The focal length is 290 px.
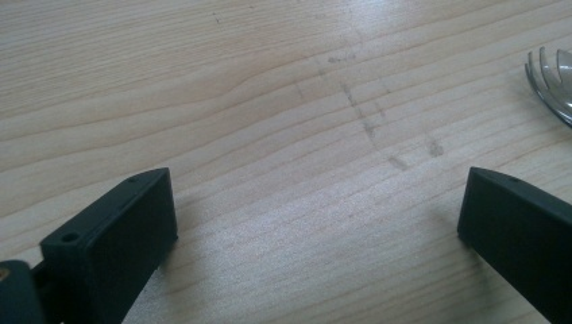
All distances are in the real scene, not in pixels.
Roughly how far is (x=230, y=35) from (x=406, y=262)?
123mm

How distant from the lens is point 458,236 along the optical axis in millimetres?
99

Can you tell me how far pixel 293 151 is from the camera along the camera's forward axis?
0.113 m

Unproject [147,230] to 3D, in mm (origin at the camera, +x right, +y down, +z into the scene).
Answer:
(-35, 17, 73)

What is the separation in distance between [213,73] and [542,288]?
0.422 ft

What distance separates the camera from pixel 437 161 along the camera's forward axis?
0.111m

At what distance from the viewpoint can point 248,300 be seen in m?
0.092

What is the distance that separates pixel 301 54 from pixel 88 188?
103 millimetres

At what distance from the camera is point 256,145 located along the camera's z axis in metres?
0.114

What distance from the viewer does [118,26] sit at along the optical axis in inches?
5.63

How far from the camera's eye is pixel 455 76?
12.8cm

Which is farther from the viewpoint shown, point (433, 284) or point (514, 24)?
point (514, 24)

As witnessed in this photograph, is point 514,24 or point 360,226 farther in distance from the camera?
point 514,24

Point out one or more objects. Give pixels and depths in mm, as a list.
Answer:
- spoon (553, 85): 124 mm

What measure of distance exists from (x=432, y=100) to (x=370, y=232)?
6.4cm

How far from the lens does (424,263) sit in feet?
0.313

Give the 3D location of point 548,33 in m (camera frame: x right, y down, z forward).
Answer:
(0.127, -0.062, 0.140)
